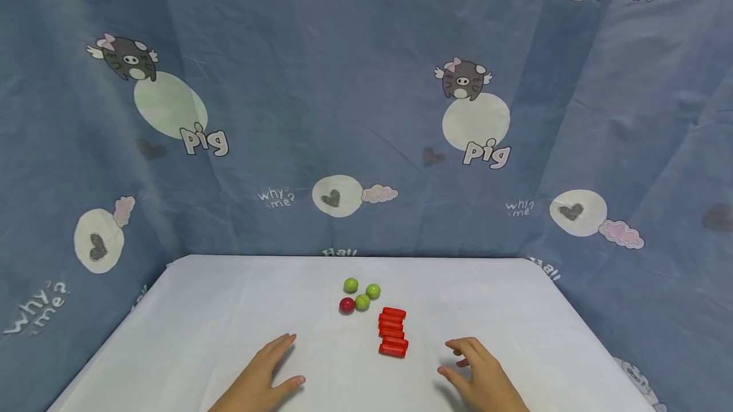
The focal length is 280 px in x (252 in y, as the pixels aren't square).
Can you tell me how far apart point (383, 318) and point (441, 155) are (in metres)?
0.422

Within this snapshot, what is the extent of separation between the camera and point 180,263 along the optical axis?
0.724 meters

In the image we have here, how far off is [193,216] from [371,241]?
0.459 metres

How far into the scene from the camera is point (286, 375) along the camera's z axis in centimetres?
48.9

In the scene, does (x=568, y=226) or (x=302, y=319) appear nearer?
(x=302, y=319)

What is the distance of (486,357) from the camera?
0.446 metres

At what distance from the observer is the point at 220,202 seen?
0.672 metres

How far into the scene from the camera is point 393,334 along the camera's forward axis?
564mm

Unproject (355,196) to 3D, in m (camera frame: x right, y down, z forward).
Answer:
(-0.050, -0.025, 0.691)

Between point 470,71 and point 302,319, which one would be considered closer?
point 470,71

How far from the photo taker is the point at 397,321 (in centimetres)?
59.4

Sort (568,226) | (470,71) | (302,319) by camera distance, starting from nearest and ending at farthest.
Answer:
(470,71) < (302,319) < (568,226)

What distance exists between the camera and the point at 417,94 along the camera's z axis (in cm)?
56.2

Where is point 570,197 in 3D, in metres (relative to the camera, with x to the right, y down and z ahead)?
(0.481, -0.023, 0.683)

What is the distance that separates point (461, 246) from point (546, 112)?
0.430 metres

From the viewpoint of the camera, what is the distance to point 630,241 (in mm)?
563

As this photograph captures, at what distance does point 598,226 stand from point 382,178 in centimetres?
51.1

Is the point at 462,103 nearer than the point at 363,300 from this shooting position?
Yes

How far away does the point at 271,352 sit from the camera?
481mm

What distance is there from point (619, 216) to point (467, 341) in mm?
439

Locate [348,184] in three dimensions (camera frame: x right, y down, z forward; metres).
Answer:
(-0.066, -0.055, 0.661)

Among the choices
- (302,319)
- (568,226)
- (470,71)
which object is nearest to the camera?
(470,71)

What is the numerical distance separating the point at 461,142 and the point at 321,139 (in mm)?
309
